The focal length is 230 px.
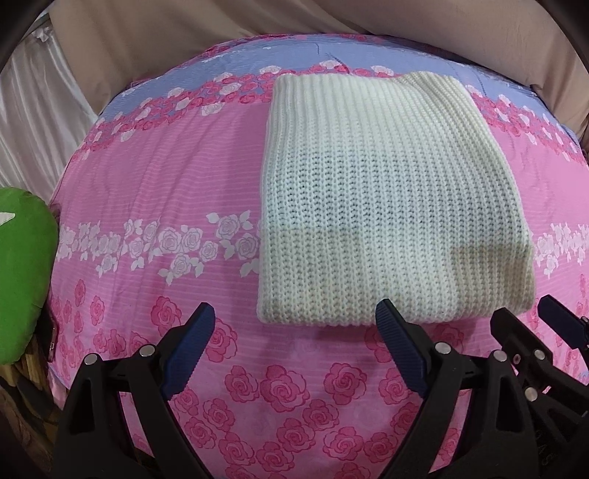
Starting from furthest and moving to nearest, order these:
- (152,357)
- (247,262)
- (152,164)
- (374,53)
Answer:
(374,53) > (152,164) > (247,262) > (152,357)

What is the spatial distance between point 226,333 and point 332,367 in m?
0.095

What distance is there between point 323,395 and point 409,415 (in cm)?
8.4

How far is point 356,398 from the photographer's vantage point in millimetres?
149

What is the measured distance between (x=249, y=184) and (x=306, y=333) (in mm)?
156

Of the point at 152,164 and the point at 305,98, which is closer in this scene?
the point at 305,98

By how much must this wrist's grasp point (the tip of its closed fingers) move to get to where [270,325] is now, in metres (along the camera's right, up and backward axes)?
(-0.020, -0.035, -0.049)

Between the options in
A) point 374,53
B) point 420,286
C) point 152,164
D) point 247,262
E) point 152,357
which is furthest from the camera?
point 374,53

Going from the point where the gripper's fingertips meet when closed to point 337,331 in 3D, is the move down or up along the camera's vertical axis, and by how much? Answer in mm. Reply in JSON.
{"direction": "down", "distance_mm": 38}

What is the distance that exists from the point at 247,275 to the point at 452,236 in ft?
0.564

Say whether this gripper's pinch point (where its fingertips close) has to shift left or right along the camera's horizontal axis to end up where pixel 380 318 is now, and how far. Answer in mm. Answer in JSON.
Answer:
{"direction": "right", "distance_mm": 47}

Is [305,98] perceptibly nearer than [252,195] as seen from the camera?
Yes

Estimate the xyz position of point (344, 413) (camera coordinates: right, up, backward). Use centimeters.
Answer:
(4.1, -14.2, -14.5)

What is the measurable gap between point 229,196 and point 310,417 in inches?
8.83

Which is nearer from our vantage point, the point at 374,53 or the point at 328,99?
the point at 328,99

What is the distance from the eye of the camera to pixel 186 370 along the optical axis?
0.075 meters

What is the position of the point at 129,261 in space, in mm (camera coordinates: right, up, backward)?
(-193, -23, -214)

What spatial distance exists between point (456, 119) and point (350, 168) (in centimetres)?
12.0

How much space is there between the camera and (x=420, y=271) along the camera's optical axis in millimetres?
139

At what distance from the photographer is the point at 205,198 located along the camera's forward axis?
22.9 centimetres

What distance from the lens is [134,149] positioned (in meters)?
0.291

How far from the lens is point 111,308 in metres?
0.196

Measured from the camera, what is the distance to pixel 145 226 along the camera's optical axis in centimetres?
22.7

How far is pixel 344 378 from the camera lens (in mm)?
157

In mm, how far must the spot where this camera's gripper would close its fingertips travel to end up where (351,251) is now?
51

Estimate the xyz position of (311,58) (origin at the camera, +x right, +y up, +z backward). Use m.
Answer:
(0.033, 0.347, -0.324)

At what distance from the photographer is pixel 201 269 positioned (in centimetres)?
20.3
